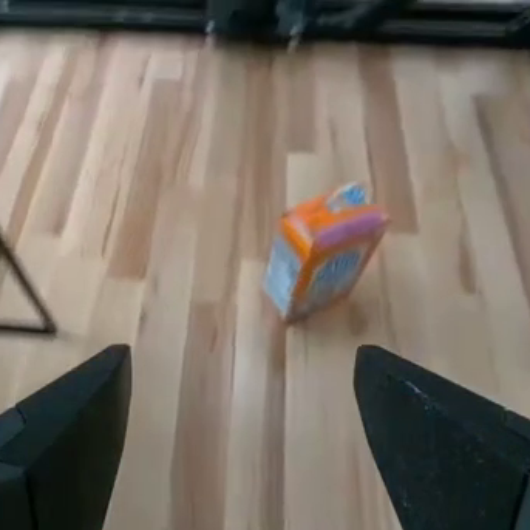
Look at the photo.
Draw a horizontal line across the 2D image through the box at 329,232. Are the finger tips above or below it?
The finger tips appear below the box at 329,232 in the 2D image.
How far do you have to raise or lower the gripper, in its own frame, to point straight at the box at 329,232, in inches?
Go 1.2in down.
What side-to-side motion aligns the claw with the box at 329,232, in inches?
Estimate: 3.0in to the right.
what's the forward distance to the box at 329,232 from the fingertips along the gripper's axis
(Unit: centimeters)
I'd say 24.3cm.
